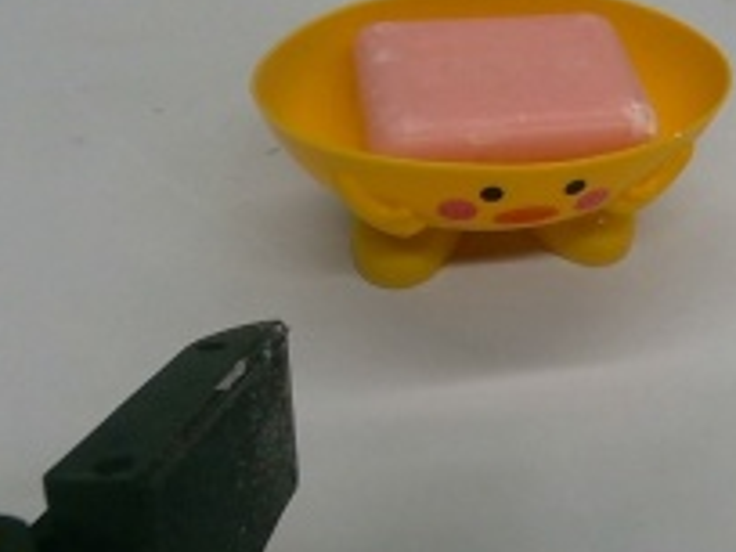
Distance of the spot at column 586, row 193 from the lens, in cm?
19.5 cm
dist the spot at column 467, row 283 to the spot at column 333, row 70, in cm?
7.1 cm
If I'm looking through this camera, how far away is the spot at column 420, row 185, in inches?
7.5 in
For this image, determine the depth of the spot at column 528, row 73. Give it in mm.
207 mm
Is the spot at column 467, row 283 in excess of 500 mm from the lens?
no
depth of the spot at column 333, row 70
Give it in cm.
22.6 cm
